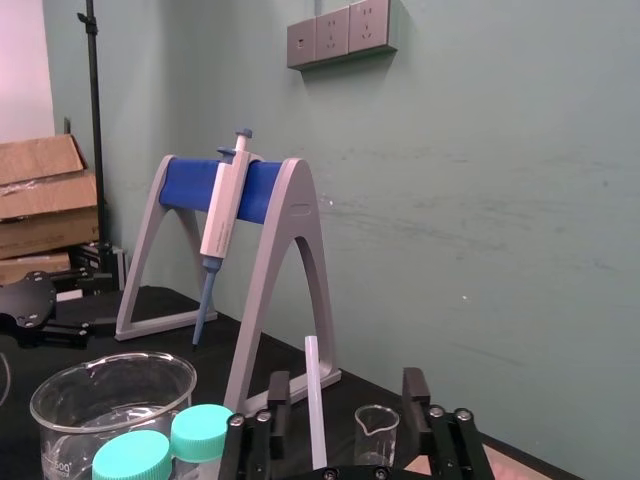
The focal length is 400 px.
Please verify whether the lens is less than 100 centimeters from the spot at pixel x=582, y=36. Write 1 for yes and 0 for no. 1
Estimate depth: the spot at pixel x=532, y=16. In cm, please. The depth is 56.6 centimeters.
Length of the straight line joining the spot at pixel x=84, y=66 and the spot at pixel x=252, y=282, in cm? Around 203.4 centimeters, point to point.
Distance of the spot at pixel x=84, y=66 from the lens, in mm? That's 1873 millimeters.
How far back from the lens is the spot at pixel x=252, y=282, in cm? Looks like 40.2 centimeters.
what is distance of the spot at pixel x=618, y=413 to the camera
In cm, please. I'd say 54.2 centimeters.
